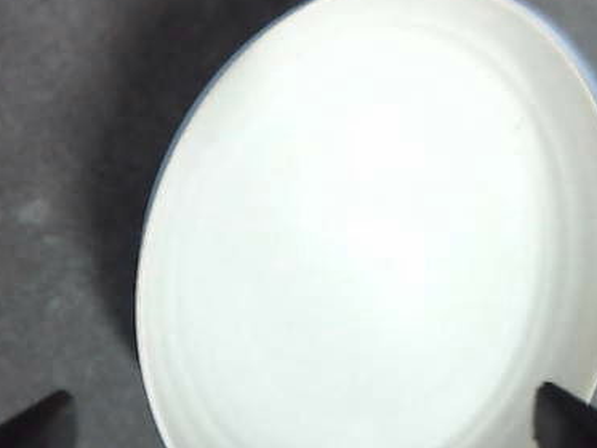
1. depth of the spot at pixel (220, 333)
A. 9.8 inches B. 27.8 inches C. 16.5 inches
A. 9.8 inches
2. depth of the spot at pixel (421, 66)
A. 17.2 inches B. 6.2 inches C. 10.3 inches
C. 10.3 inches
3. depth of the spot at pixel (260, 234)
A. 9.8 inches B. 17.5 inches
A. 9.8 inches
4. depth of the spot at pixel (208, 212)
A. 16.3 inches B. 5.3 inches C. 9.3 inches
C. 9.3 inches
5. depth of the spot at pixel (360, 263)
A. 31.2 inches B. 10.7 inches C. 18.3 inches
B. 10.7 inches
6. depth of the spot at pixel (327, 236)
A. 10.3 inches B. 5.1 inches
A. 10.3 inches
